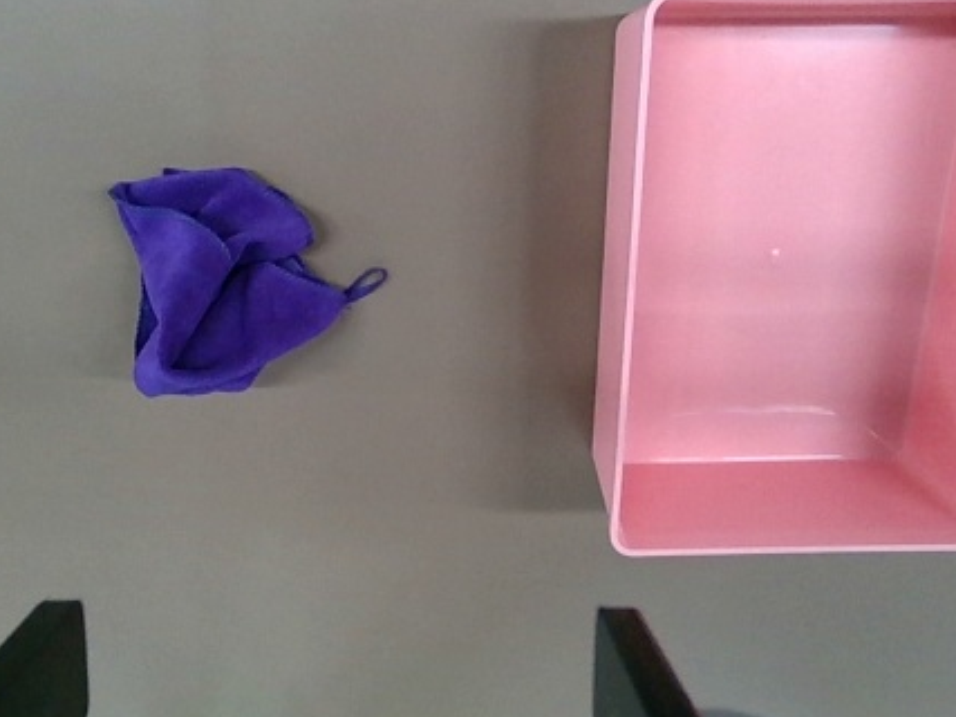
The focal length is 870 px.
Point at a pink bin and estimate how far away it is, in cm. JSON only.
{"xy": [614, 283], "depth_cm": 52.3}
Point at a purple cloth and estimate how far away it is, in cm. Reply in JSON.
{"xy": [218, 278], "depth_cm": 50.6}
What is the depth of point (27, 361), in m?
0.586
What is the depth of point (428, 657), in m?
0.660
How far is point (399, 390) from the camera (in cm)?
59.4
